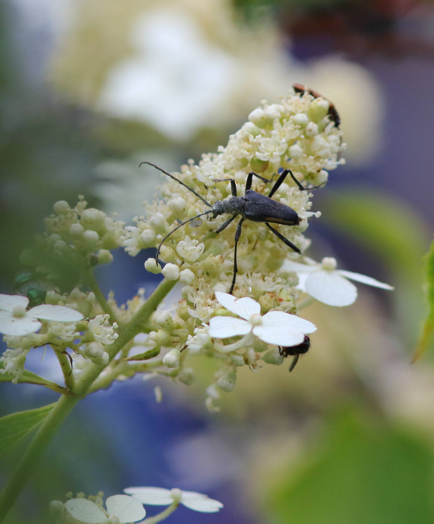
what is distance of the white four-petal flower at pixel x=329, y=281 to the camera
Tell me briefly.
It's roughly 13.4 cm from the lens.
